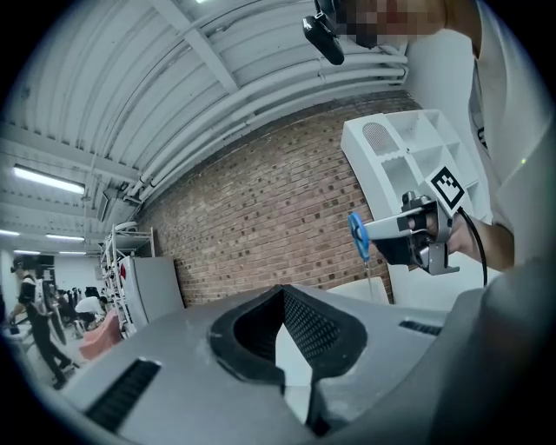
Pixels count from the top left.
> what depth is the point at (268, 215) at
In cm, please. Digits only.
111.2
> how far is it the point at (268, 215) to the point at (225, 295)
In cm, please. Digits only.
91.2
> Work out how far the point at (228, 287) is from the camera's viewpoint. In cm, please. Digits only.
116.2
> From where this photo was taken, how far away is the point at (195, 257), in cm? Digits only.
132.2
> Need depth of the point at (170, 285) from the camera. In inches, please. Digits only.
47.1
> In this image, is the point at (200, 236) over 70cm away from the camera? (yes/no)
yes
